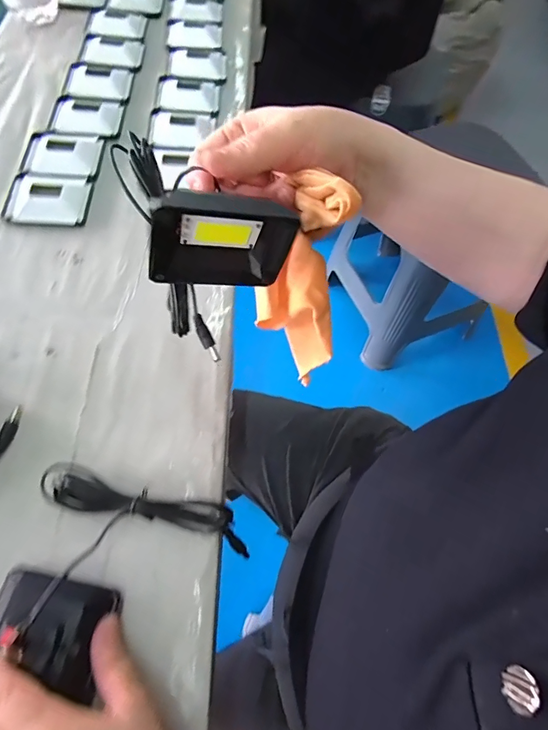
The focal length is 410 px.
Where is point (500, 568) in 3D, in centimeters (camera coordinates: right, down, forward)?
(10.0, 9.0, 18.0)

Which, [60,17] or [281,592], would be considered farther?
[60,17]

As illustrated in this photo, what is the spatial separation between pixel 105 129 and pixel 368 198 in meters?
0.360

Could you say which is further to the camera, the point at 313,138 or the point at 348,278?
the point at 348,278

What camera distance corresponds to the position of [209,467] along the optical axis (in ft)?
1.068

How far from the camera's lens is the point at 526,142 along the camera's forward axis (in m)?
1.921

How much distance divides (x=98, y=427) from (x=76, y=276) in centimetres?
15.6

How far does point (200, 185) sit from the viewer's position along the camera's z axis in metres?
0.234

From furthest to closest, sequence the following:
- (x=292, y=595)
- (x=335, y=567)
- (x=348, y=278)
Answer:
(x=348, y=278) > (x=292, y=595) > (x=335, y=567)

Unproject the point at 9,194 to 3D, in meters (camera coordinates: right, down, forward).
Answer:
(-0.276, -0.178, 0.428)

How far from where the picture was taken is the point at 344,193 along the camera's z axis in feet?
0.698

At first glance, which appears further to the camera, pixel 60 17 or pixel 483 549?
pixel 60 17

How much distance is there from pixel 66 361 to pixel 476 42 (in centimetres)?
204.6

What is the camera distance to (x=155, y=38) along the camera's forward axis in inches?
22.45

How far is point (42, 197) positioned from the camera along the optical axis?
16.11 inches

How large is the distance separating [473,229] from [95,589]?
36.6 centimetres

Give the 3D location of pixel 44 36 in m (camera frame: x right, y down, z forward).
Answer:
(-0.309, -0.443, 0.547)

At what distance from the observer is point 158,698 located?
26.0 cm

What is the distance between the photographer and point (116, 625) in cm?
27.4

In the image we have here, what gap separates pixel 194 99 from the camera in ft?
1.643

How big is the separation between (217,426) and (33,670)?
185 mm

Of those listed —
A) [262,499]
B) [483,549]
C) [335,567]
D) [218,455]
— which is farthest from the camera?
[262,499]
